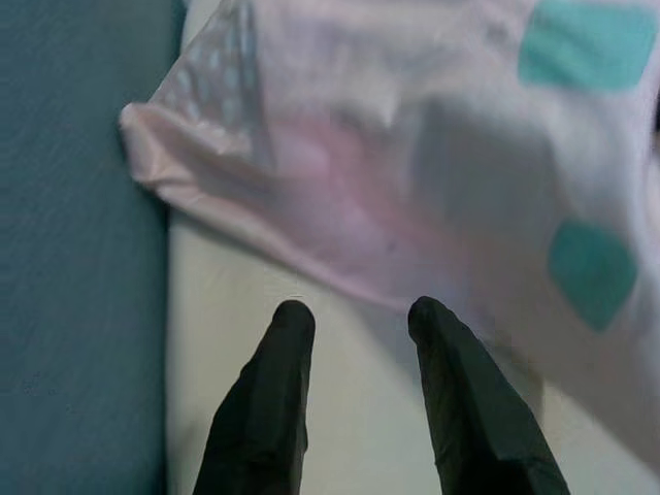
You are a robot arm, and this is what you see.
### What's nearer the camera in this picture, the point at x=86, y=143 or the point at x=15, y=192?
the point at x=15, y=192

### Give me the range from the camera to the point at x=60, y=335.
17.3 cm

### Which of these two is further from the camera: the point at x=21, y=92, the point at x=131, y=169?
the point at x=131, y=169

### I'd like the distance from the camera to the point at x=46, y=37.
18.9 cm

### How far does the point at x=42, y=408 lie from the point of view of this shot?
15.8 cm

